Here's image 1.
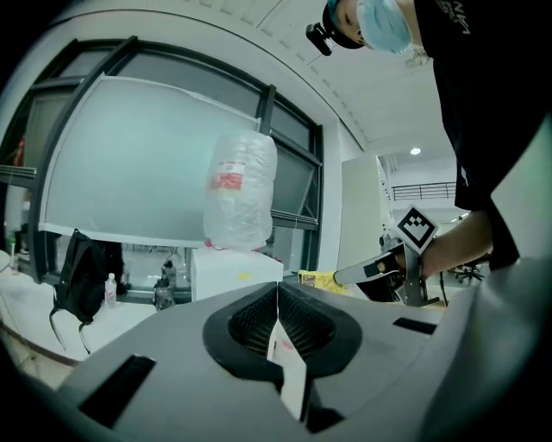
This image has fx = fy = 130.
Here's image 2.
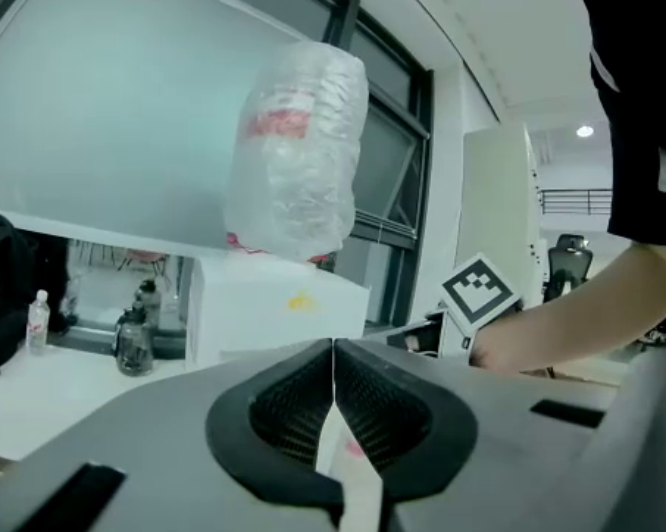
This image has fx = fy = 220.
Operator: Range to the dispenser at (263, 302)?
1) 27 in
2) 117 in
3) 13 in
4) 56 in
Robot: 3
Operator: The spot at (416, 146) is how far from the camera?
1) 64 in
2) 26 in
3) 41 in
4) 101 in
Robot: 1
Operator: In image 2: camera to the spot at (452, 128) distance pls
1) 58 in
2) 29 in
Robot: 1
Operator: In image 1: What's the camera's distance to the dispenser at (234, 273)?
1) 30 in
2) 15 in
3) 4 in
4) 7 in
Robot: 2
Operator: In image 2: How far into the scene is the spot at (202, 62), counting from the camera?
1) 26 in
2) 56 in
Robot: 1
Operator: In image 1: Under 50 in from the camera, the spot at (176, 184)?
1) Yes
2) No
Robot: 1
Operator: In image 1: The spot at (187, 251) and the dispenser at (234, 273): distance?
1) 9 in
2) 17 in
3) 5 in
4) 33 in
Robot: 4
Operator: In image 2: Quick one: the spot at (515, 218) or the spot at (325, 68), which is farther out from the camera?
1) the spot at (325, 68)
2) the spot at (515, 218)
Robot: 2
